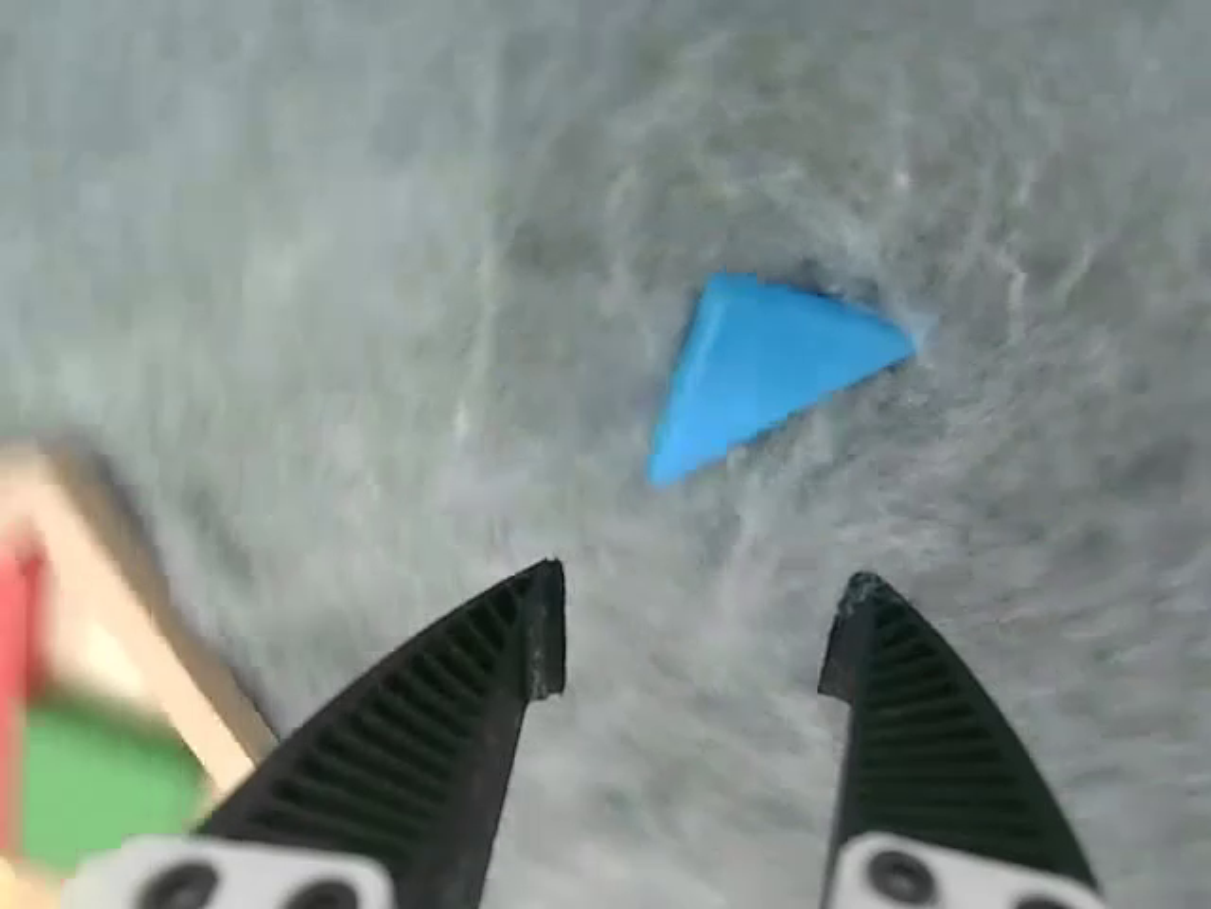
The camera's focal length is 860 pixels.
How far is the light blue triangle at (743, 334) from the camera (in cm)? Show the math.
Real span ≈ 2.4 cm
Edge pixels: (712, 275), (787, 415)
Span in the image = √((787 - 712)² + (415 - 275)²) = 159 px
Depth = focal length × real span / span in the image = 860 × 2.4 / 159 = 13.0 cm
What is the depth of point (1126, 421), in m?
0.14
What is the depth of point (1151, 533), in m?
0.14
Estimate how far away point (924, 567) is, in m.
0.15
